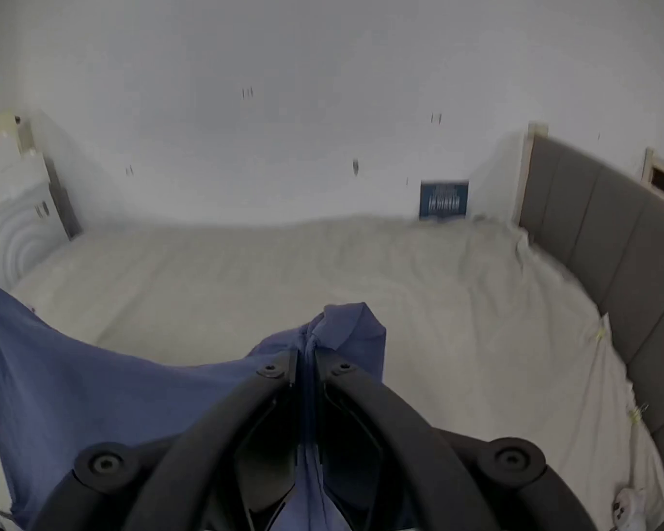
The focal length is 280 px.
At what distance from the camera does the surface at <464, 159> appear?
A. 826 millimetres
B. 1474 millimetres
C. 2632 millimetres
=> A. 826 millimetres
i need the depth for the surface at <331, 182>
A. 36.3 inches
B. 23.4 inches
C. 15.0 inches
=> A. 36.3 inches
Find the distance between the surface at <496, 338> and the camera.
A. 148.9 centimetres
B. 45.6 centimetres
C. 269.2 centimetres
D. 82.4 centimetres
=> B. 45.6 centimetres
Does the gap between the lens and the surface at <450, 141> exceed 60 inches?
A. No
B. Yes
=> A. No
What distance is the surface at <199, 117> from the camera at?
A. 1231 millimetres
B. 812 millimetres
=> B. 812 millimetres
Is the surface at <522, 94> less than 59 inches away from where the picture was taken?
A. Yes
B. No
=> A. Yes
